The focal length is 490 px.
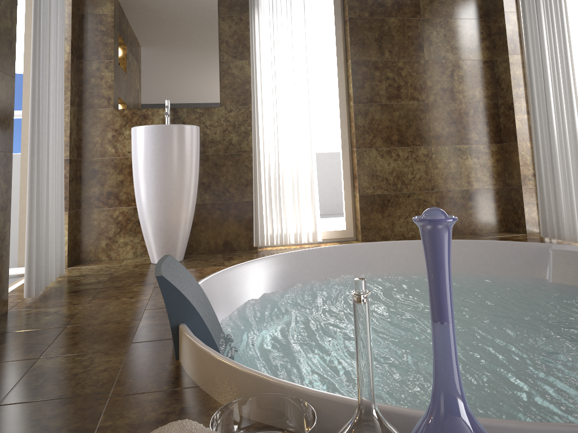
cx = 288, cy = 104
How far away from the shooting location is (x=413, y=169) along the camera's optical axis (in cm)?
390

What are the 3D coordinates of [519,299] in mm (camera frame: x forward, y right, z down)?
(1793, 848, 716)

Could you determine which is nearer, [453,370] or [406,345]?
[453,370]

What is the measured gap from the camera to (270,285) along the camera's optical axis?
202cm

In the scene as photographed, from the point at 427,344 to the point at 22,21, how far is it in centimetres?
316

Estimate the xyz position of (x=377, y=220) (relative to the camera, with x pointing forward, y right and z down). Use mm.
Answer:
(3789, 690, 900)

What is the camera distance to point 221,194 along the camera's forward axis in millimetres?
3608

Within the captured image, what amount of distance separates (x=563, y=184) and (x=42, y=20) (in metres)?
3.43

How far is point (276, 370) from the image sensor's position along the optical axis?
4.04ft

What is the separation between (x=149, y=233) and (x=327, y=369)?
217cm

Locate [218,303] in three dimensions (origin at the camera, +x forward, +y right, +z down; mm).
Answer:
(1704, -245, 694)

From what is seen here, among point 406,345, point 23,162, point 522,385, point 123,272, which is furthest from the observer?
point 23,162

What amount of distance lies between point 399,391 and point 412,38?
328cm

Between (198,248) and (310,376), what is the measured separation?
249 centimetres

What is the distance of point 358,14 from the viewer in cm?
399

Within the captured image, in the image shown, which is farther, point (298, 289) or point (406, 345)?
point (298, 289)

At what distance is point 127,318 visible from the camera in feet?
6.62

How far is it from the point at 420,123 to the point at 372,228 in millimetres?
931

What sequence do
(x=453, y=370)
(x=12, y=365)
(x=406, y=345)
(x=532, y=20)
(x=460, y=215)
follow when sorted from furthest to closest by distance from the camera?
1. (x=460, y=215)
2. (x=532, y=20)
3. (x=12, y=365)
4. (x=406, y=345)
5. (x=453, y=370)

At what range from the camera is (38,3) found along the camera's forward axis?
8.37 feet

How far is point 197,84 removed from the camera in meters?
3.68

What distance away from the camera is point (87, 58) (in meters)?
3.57
